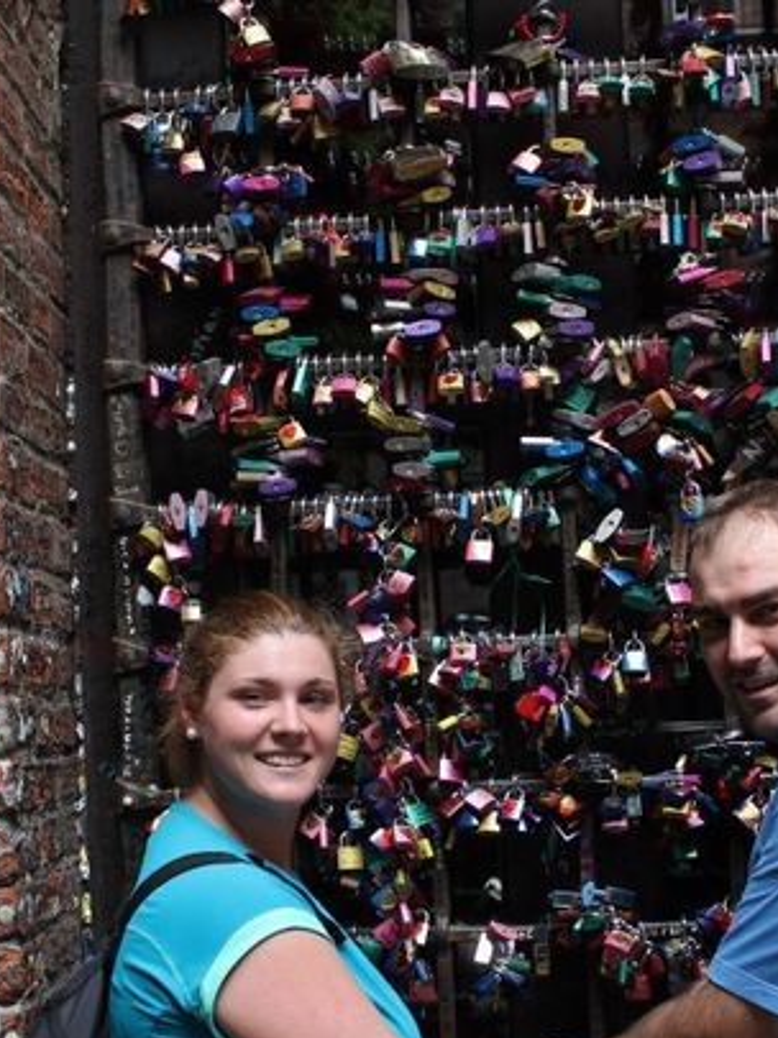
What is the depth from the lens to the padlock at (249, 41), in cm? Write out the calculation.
Opposite edges: (252, 15), (252, 67)
Physical span parallel to the image plane ≈ 10.4 cm
Span in pixels = 67 - 15 = 52 px
Focal length ≈ 1460 px
Depth = focal length × physical span / span in pixels = 1460 × 10.4 / 52 = 292.0 cm
